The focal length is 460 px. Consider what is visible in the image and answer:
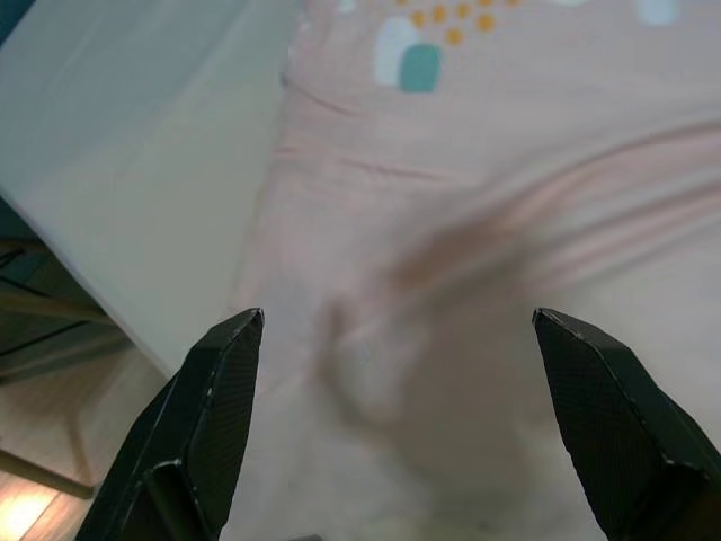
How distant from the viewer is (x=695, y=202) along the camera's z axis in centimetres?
19.5

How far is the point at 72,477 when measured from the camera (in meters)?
0.912

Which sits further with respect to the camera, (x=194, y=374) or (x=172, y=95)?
(x=172, y=95)

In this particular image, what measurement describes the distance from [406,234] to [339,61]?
12.3 centimetres

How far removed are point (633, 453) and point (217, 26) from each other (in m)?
0.373

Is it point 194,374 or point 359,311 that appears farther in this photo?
point 359,311

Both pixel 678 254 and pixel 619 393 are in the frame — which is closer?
pixel 619 393

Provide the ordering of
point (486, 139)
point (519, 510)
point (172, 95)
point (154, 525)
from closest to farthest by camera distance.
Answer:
point (154, 525) → point (519, 510) → point (486, 139) → point (172, 95)

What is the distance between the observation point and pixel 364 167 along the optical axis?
25.3 centimetres

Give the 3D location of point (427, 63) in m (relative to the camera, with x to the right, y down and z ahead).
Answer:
(0.037, -0.112, 0.254)

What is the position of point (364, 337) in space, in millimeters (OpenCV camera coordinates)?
(2, 35, 220)

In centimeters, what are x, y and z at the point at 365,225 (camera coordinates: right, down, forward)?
(0.3, -2.1, 24.4)

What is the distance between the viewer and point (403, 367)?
0.676ft

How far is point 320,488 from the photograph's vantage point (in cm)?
20.0

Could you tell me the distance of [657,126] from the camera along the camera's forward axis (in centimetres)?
21.2

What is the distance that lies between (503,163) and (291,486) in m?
0.183

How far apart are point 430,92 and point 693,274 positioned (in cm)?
15.2

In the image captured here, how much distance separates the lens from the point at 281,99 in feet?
0.968

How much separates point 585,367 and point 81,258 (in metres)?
0.306

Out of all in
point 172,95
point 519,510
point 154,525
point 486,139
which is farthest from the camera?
point 172,95

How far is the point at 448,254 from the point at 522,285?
3.7cm

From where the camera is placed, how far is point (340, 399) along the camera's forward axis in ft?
0.690

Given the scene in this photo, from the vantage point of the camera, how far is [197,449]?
0.070 m
